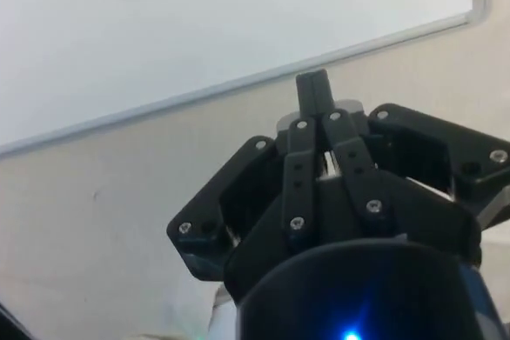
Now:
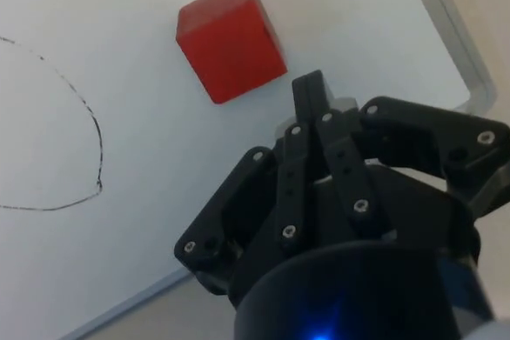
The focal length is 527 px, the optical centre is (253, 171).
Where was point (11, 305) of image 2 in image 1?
[26, 86]
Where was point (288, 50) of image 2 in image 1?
out of view
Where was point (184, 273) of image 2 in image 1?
[193, 101]
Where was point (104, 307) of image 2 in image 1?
[110, 114]
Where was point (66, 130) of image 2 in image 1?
out of view
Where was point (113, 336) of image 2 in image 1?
[104, 147]
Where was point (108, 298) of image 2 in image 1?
[117, 106]
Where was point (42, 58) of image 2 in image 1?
out of view
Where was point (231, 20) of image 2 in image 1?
out of view
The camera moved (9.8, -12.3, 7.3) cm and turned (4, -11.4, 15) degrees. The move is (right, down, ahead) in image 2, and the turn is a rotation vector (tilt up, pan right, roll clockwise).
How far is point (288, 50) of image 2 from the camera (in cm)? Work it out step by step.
Same point in image 1: out of view, so can't triangulate
Depth ≈ 35.7 cm
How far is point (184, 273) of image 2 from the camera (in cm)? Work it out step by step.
Same point in image 1: (193, 101)
Lens distortion: small
With the camera's turn undone = (193, 101) rotated by (-4, 11.4, -15) degrees = (286, 142)
Disparity in y = 142 − 273 = -131 px
Pixels from centre = 142 − 171 = -29 px
Depth = (focal length × move down − pixels from centre × move ahead) / disparity = (527 × (-12.3) − (-29) × 7.3) / (-131) = (-6482.1 − (-211.7)) / (-131) = -6270.4 / (-131) = 47.9 cm
